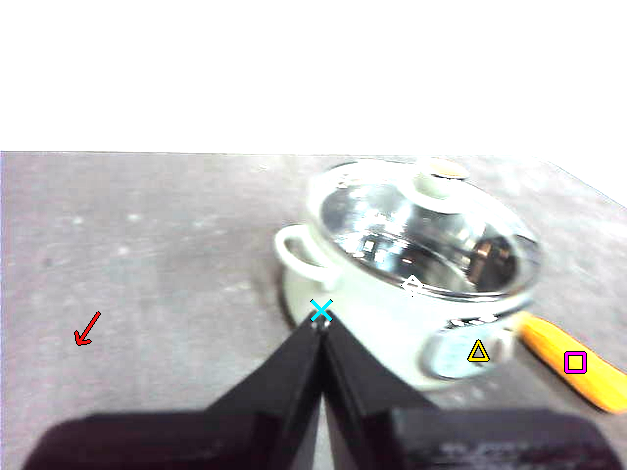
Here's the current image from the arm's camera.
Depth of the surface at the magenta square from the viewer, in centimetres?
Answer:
48.0 centimetres
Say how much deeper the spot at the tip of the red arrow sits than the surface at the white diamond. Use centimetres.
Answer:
5.7 centimetres
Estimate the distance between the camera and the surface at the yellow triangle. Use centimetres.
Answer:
37.9 centimetres
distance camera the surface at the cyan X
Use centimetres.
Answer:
40.6 centimetres
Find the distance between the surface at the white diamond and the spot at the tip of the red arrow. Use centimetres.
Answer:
30.6 centimetres
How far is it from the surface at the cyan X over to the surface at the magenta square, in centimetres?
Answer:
29.0 centimetres
